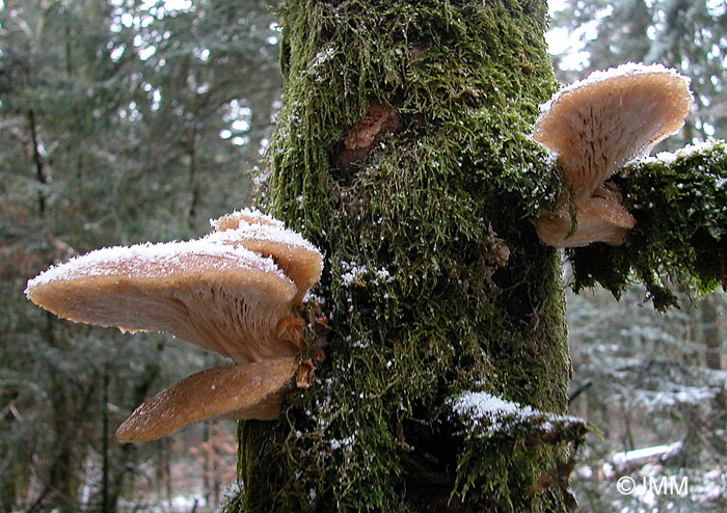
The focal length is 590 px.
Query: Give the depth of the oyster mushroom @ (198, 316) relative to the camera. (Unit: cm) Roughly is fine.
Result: 22 centimetres
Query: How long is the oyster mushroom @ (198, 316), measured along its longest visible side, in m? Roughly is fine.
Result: 0.10 metres
